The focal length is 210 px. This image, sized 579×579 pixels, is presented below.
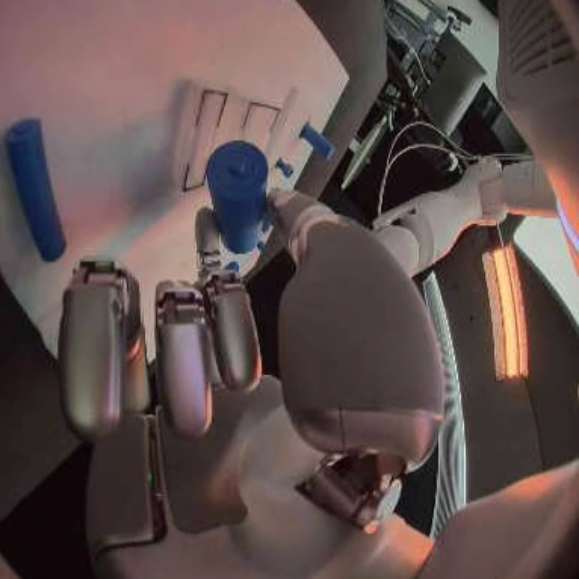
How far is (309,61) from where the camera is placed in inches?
5.50

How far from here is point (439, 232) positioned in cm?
33.3

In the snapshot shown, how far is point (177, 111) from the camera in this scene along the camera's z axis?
0.261ft

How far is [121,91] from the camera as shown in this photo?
0.048 meters

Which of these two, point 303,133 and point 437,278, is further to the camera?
point 437,278

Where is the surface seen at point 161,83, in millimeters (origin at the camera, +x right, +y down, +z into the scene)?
(-58, -76, 61)

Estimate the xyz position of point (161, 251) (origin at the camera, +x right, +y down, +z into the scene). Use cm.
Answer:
(-10.5, -2.3, 14.4)

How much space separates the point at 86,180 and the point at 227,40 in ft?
0.311

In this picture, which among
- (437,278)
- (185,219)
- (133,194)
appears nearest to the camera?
(133,194)

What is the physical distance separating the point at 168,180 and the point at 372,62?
420 millimetres

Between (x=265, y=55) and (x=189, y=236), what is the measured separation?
0.449 feet

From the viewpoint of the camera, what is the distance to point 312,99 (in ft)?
0.627

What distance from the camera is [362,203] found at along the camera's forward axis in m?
2.229

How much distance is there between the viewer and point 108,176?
0.219 ft

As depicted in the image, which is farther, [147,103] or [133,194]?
[133,194]

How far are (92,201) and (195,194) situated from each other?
8.1 centimetres

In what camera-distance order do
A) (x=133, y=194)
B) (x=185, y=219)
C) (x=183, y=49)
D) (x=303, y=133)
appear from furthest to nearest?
(x=303, y=133)
(x=185, y=219)
(x=133, y=194)
(x=183, y=49)

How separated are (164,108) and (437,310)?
317.5cm

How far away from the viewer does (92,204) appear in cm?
6.7

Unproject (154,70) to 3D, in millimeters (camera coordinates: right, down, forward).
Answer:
(-57, -78, 55)

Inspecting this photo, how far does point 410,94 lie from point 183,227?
797 millimetres

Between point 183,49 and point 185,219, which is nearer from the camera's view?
point 183,49

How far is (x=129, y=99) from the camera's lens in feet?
0.175
